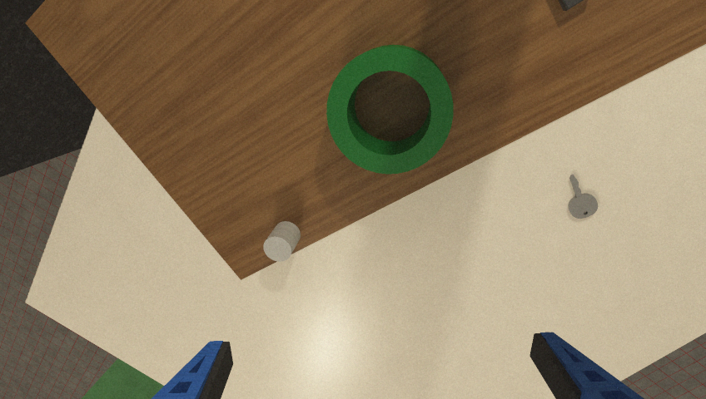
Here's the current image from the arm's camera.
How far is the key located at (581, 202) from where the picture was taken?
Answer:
0.392 m.
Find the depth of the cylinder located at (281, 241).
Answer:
0.427 m.
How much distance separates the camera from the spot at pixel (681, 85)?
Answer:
0.338 m.
